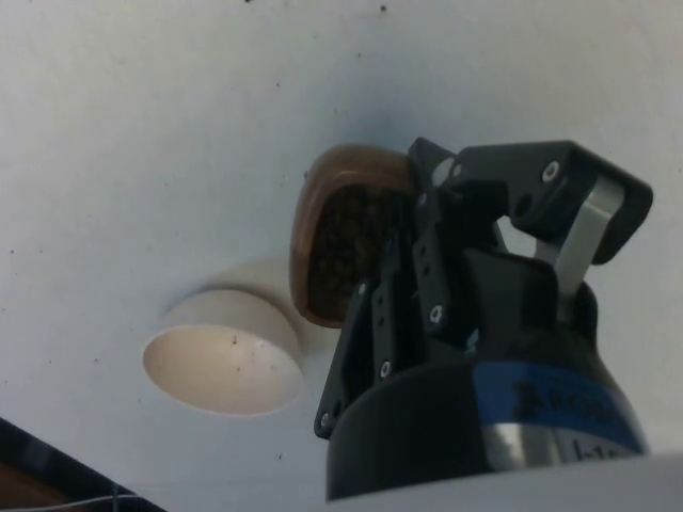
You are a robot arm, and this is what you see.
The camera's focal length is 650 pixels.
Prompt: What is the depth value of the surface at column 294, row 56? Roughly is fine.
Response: 34 cm

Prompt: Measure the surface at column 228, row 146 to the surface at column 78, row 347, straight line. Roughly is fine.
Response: 28 cm

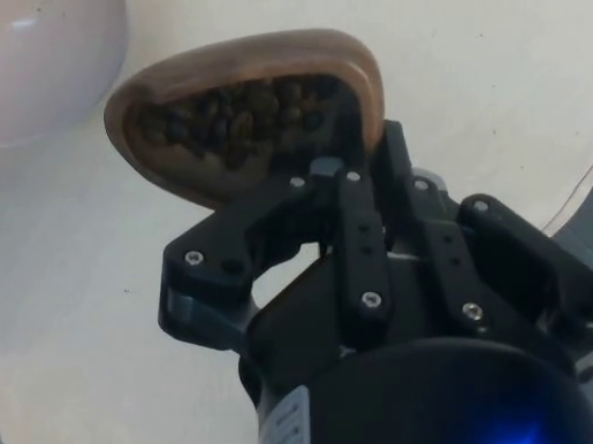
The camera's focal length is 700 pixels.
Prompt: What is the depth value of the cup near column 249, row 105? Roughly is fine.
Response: 21 cm

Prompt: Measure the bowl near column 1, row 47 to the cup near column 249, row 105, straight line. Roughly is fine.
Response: 18 cm

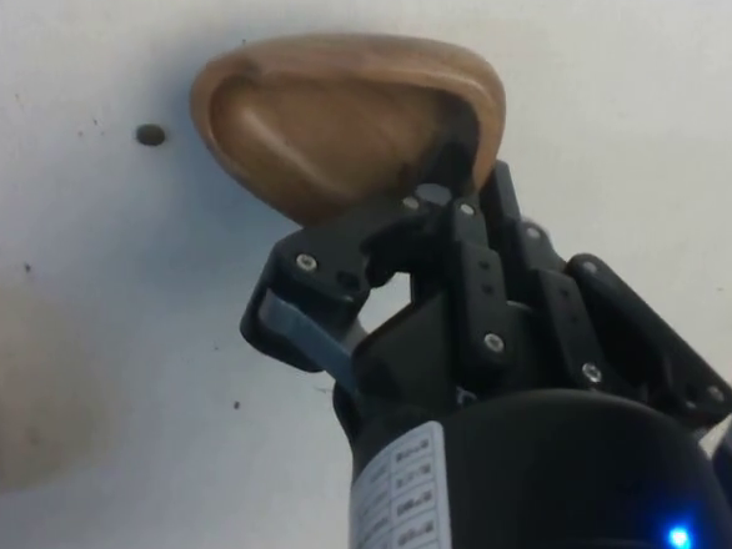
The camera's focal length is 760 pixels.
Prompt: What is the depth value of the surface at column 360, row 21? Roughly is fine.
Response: 28 cm

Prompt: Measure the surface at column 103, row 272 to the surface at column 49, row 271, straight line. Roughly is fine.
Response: 2 cm

